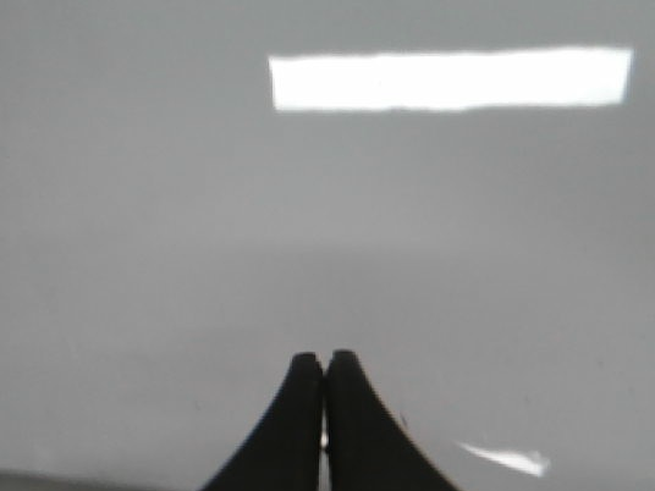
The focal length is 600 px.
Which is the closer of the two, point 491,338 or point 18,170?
point 491,338

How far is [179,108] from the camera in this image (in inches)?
8.34

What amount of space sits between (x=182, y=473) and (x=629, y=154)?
6.81 inches

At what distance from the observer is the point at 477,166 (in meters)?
0.20

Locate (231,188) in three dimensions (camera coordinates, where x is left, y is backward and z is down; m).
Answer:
(0.033, -0.205, -0.020)

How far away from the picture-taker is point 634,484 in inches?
6.93

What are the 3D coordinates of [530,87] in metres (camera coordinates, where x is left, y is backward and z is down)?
(-0.068, -0.200, -0.053)

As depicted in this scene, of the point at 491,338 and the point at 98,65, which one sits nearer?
the point at 491,338

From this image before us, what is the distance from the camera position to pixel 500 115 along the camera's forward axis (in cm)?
20.0

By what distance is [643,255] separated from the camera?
0.19 metres

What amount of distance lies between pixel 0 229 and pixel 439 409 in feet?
0.53

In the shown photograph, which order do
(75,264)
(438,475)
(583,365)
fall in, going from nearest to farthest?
1. (438,475)
2. (583,365)
3. (75,264)

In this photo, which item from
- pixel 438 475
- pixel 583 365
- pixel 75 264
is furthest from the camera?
pixel 75 264

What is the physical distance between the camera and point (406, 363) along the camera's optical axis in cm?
19.0

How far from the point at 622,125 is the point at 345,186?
0.09m

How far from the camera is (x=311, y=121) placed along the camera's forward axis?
0.677 ft

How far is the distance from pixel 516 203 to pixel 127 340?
0.444 ft

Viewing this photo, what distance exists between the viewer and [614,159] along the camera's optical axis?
0.19 m

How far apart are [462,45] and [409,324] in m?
0.10

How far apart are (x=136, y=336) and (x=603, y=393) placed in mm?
148

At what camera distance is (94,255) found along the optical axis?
206 millimetres

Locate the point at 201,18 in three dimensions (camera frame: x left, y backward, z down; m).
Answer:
(0.046, -0.216, -0.082)
